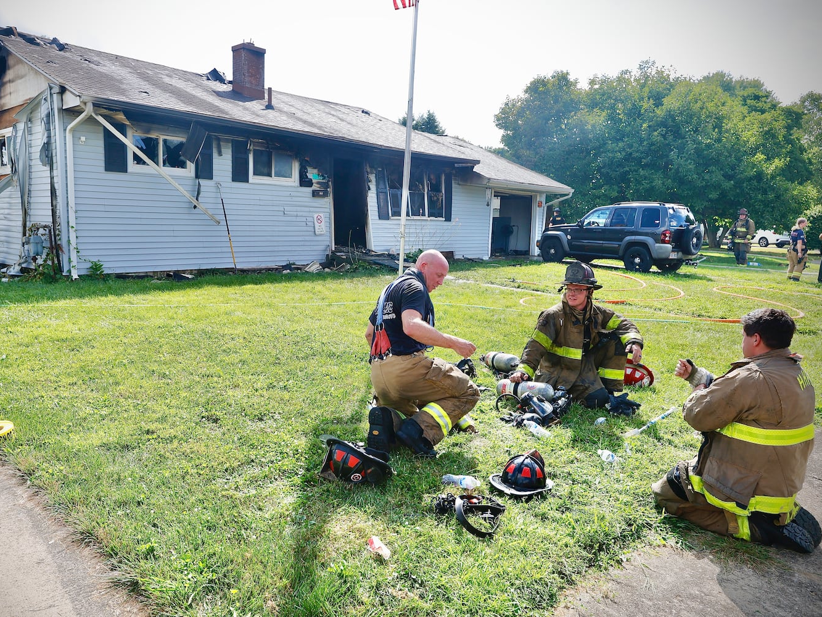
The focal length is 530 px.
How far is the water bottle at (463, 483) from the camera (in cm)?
343.0
